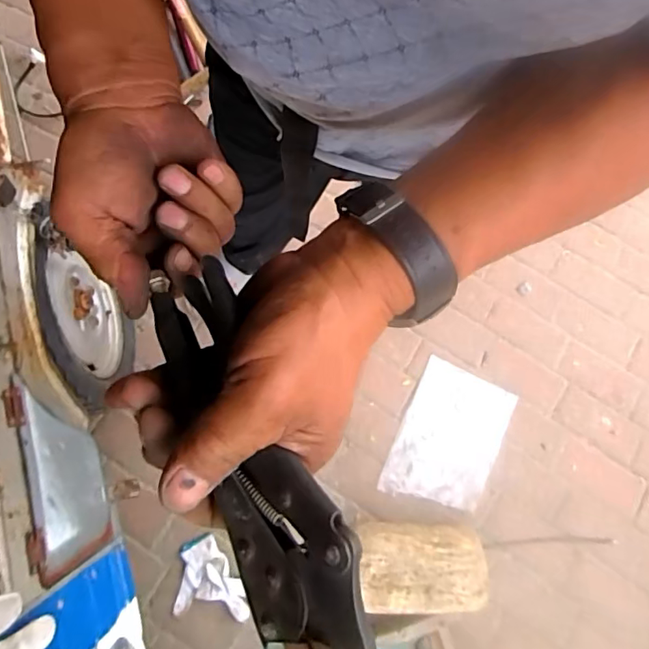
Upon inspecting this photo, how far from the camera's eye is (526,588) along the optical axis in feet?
3.714

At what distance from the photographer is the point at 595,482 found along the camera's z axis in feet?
3.912

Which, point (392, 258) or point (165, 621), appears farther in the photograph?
point (165, 621)

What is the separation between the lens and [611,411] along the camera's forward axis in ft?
3.973

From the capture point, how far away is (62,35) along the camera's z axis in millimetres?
258

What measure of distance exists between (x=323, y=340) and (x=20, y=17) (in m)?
1.629

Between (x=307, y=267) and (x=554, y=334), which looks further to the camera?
(x=554, y=334)

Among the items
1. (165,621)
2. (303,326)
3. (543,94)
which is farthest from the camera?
(165,621)

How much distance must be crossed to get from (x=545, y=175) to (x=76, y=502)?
77.6 centimetres

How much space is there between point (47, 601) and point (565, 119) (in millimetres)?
754

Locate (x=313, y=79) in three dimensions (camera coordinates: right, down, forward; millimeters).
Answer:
(-5, -132, 253)

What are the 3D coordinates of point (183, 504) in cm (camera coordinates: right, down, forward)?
(-5.6, 6.9, 22.4)

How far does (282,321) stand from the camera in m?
0.216

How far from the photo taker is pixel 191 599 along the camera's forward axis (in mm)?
1160

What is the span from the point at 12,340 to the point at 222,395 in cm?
62.5

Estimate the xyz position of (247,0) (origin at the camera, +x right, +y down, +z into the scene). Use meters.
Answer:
(-0.038, -0.164, 0.234)

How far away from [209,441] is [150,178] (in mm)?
146

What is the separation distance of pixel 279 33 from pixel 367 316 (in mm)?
158

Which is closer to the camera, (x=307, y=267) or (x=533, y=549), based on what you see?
(x=307, y=267)

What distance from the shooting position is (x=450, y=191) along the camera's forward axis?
0.233m

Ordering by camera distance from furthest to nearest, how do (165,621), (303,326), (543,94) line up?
(165,621), (543,94), (303,326)

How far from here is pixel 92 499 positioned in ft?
2.704

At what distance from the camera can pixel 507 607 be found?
111.0 cm
